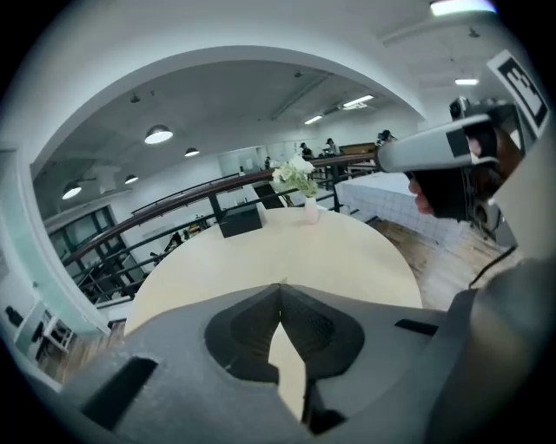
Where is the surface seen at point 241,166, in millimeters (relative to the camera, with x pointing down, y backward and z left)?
(-2376, -5455, 1599)

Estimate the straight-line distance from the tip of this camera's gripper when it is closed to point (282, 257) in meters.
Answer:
0.339

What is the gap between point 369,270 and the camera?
32.1 cm

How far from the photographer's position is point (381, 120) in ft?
11.067

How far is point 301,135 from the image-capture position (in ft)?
19.759

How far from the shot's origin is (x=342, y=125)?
479.2 centimetres

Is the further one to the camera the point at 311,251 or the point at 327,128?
the point at 327,128

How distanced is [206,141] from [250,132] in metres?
1.853

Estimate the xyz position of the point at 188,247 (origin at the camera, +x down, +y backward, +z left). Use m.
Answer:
(0.142, -0.580, 0.449)

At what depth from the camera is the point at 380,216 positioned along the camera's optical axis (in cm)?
92.6

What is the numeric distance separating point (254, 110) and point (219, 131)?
1532mm

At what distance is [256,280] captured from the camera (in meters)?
0.367

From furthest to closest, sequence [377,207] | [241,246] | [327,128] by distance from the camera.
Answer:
1. [327,128]
2. [377,207]
3. [241,246]

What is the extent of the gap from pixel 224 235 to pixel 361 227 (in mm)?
623

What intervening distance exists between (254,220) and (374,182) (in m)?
1.140

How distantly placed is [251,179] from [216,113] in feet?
14.197

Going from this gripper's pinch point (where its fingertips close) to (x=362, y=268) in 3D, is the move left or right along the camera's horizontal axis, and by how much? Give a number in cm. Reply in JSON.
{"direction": "right", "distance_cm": 24.0}

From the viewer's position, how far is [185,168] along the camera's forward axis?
13.855 feet

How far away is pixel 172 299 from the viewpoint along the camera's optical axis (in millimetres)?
307

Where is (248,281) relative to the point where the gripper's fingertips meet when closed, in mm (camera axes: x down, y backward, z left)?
(133, -257, 98)

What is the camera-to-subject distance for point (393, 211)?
826 millimetres

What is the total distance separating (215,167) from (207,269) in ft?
17.806

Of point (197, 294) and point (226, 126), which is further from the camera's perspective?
point (226, 126)

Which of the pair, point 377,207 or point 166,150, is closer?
point 377,207

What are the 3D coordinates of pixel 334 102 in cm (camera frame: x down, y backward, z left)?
(-464.4, -392.8, -221.3)

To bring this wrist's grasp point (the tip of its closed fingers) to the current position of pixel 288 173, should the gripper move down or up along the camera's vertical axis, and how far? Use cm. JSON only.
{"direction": "up", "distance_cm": 23.3}

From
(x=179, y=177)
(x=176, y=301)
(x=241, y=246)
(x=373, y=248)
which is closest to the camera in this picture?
(x=176, y=301)
